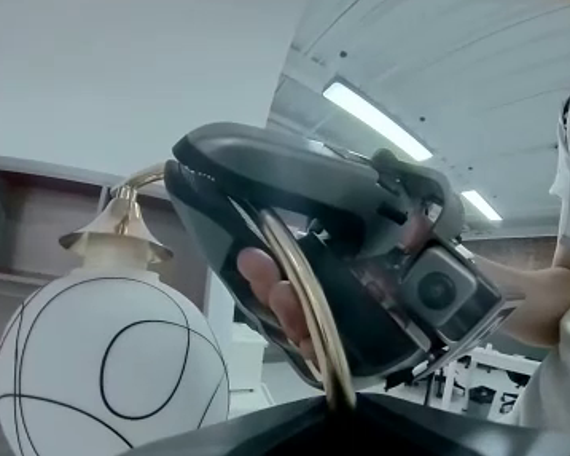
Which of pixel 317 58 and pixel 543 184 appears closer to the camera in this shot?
pixel 317 58

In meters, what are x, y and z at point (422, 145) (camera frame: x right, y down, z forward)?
(1.357, -0.903, 2.215)

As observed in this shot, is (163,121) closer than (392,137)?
Yes

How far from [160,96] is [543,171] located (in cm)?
435.6

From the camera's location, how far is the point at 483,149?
2.541 m

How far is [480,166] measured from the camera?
2.905 m

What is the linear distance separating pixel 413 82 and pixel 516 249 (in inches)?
189.36

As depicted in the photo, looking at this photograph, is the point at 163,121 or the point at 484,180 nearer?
the point at 163,121

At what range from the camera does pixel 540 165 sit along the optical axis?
88.18 inches

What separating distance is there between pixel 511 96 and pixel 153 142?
2895 millimetres

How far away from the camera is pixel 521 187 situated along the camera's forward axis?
2.881 m

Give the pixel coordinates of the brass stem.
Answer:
(322, 353)

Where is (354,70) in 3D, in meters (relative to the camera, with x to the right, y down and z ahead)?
(0.593, -1.545, 2.148)

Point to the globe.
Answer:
(113, 378)

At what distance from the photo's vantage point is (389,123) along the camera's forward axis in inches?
80.53

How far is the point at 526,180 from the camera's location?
106.00 inches

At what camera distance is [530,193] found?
2.929m

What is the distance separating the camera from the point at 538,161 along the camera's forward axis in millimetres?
2210

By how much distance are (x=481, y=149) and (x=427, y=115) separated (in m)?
0.986
